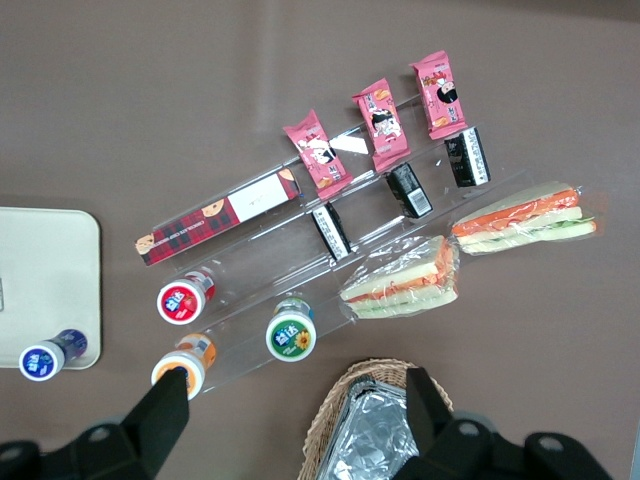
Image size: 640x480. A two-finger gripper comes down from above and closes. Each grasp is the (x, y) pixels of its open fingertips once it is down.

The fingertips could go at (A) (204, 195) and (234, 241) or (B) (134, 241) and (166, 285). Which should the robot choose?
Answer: A

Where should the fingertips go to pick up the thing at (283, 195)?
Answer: [[213, 197], [232, 236]]

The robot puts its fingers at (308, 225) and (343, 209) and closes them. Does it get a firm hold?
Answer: Yes

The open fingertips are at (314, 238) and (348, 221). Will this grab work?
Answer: Yes

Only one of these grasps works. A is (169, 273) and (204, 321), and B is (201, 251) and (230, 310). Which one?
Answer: A

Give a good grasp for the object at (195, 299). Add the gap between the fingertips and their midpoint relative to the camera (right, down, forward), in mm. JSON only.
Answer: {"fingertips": [[168, 275], [204, 320]], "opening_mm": 76, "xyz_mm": [-181, 76, 506]}

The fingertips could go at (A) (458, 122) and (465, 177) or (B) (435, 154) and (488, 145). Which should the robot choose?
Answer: B

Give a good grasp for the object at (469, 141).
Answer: [[442, 162], [488, 154]]

